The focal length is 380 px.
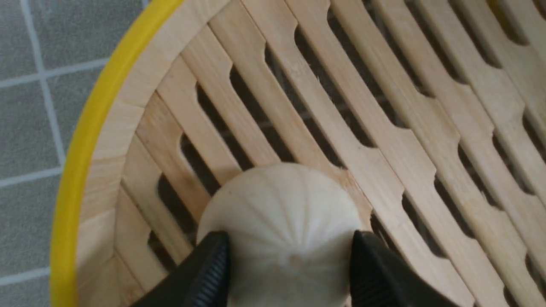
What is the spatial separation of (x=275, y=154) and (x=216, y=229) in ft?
0.125

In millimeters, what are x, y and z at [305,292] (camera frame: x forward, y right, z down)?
(110, 8, 38)

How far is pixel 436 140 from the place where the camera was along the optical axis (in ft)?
0.471

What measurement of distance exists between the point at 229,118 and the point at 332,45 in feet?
0.151

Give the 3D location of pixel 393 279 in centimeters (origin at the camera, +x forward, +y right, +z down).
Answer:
(8.7, 2.6, 2.7)

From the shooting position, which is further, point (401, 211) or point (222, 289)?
point (401, 211)

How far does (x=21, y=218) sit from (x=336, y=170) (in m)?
0.130

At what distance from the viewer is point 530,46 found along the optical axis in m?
0.144

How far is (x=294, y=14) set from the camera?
140 millimetres

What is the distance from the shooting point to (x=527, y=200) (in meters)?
0.146

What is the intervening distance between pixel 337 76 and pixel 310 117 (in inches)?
0.70

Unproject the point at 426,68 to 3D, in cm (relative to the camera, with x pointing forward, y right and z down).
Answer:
(14.3, 5.6, -3.4)

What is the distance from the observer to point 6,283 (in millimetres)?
159

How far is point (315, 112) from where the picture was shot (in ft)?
0.466

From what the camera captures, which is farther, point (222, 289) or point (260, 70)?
point (260, 70)

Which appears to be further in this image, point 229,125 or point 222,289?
point 229,125

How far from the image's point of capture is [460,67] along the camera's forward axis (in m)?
0.144

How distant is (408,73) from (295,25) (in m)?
0.045

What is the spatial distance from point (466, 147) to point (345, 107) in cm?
4.8

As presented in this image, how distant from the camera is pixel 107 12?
0.163 metres

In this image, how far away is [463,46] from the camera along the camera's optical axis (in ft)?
0.472
